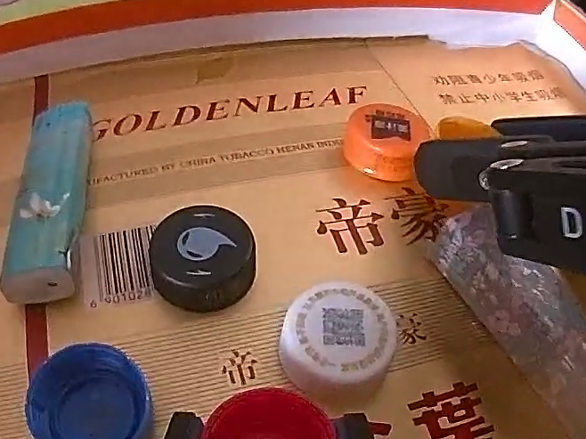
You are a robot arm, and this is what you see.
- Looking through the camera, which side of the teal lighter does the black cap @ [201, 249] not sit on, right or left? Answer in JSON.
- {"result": "left"}
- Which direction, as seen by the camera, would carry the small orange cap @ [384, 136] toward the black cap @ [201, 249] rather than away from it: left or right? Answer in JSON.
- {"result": "left"}
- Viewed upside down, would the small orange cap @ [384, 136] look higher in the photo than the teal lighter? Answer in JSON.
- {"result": "no"}
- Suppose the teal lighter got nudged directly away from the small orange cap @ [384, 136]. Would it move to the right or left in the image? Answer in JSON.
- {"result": "left"}
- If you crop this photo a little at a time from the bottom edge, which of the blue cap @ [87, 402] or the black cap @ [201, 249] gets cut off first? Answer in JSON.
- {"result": "the blue cap"}
